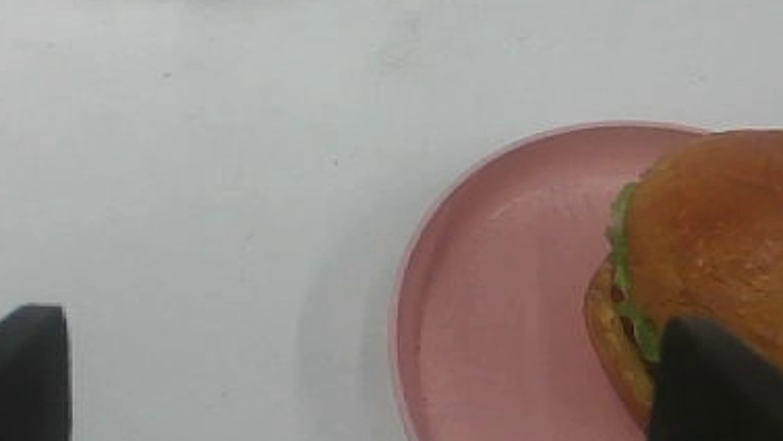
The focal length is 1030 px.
If the burger were pushed directly toward the centre of the photo, which way would it move in the image, left or right? left
Poking the burger so it moves toward the image's vertical centre line: left or right side? right
If the pink plate seen at (x=525, y=437) were pushed sideways toward the image's middle, would it go right or left? left
